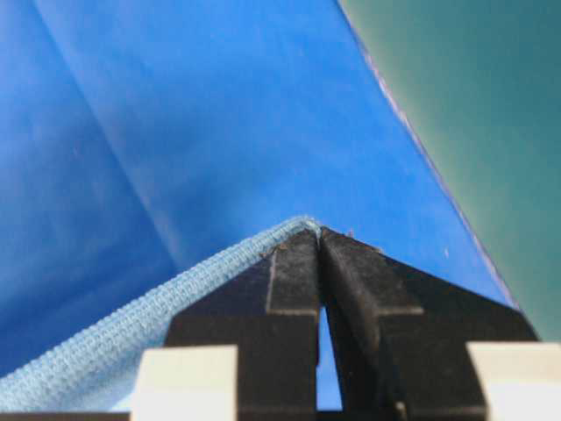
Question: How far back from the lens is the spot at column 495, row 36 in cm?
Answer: about 38.7 cm

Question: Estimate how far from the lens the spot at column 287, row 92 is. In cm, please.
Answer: about 34.7 cm

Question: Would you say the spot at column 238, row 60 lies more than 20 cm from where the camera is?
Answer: yes

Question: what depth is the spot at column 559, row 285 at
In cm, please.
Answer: about 35.3 cm

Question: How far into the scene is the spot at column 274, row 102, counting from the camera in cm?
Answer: about 34.4 cm

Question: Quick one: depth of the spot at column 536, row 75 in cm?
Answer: about 38.7 cm

